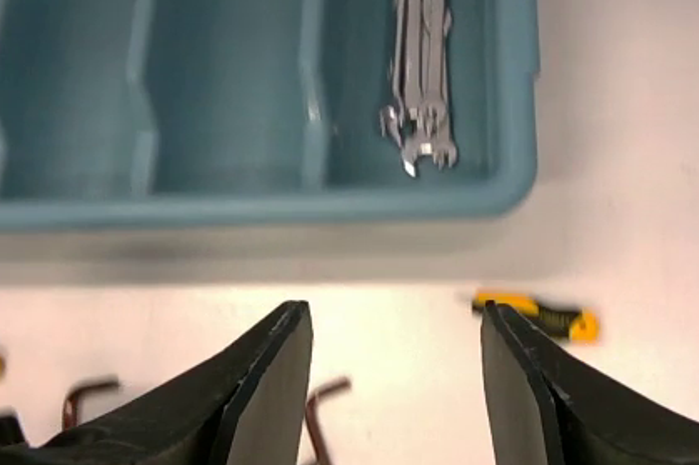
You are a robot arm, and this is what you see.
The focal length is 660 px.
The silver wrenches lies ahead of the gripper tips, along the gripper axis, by 0.311 m.
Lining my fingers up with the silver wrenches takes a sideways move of 0.017 m right.
